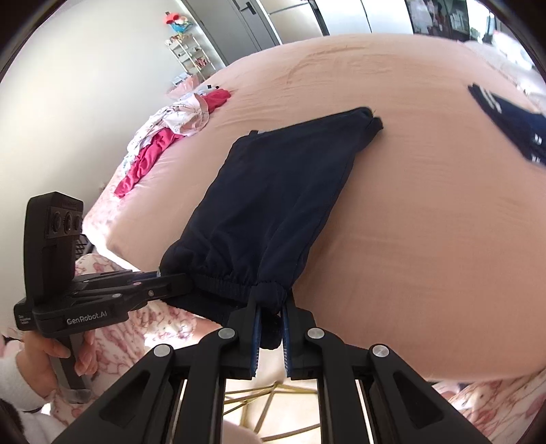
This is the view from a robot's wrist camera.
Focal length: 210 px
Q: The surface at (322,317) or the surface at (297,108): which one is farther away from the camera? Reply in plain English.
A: Looks like the surface at (297,108).
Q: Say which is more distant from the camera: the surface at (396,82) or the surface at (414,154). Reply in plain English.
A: Probably the surface at (396,82).
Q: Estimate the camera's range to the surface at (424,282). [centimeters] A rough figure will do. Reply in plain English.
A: Somewhere near 14 centimetres.
